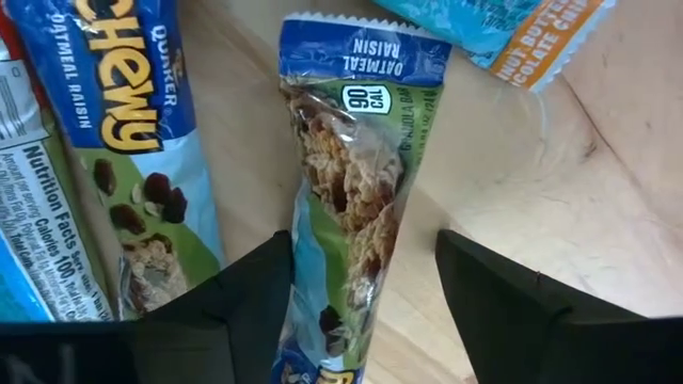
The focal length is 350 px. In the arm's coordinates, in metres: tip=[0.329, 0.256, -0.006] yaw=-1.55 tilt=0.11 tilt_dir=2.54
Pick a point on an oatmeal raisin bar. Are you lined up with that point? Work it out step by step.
Oatmeal raisin bar: at (352, 203)
Where the gripper would land: (372, 249)
Error right in the image ≈ -0.006 m
Error up in the image ≈ 0.027 m
Image right, in the arm's axes = (cos(yaw), sin(yaw)) = (cos(-1.55), sin(-1.55)) = (0.021, -1.000)
Image up, in the arm's axes = (-sin(yaw), cos(yaw)) = (1.000, 0.021)
Move = error right × image right + error up × image up = -0.006 × (0.021, -1.000) + 0.027 × (1.000, 0.021) = (0.027, 0.007) m
Goal = tip + move = (0.329, 0.256) + (0.027, 0.007) = (0.356, 0.263) m
Length of the move = √(0.027² + 0.007²) = 0.028 m
Lined up (within 0.02 m)? 0.028 ≥ 0.02, so no
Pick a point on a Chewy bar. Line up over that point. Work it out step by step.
Chewy bar: at (129, 160)
Where the gripper would land: (372, 249)
Error right in the image ≈ -0.056 m
Error up in the image ≈ 0.036 m
Image right, in the arm's axes = (cos(yaw), sin(yaw)) = (cos(-1.55), sin(-1.55)) = (0.021, -1.000)
Image up, in the arm's axes = (-sin(yaw), cos(yaw)) = (1.000, 0.021)
Move = error right × image right + error up × image up = -0.056 × (0.021, -1.000) + 0.036 × (1.000, 0.021) = (0.035, 0.057) m
Goal = tip + move = (0.329, 0.256) + (0.035, 0.057) = (0.364, 0.313) m
Length of the move = √(0.035² + 0.057²) = 0.067 m
Lined up to begin with (within 0.02 m)? 0.067 ≥ 0.02, so no
